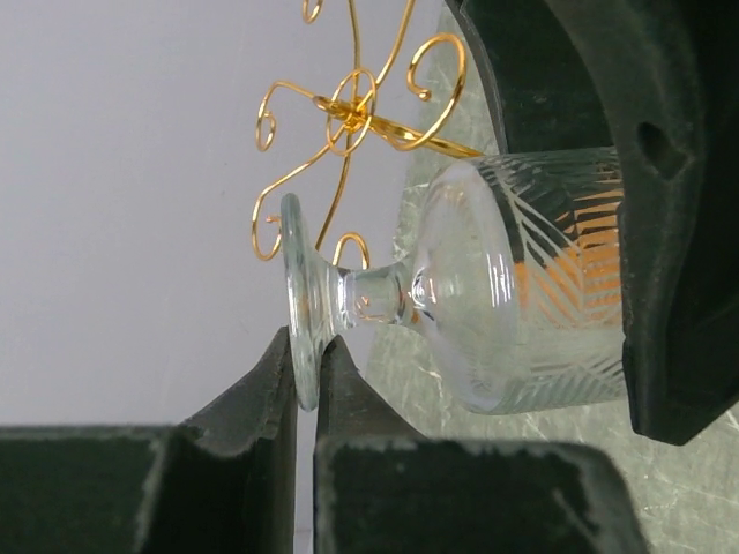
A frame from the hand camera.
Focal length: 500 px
Q: Relative to the camera, is pixel (579, 338) nearer than pixel (419, 171)?
Options: No | Yes
A: Yes
Q: I need to know which of pixel (340, 49) and pixel (696, 302) is farther from the camera.
Options: pixel (340, 49) | pixel (696, 302)
A: pixel (340, 49)
Q: I need to know: is pixel (662, 411) nearer the camera than pixel (644, 500) is?
Options: Yes | No
A: Yes
Q: How much distance separates the camera from pixel (649, 327)?
Options: 99mm | 474mm | 216mm | 45mm
A: 99mm
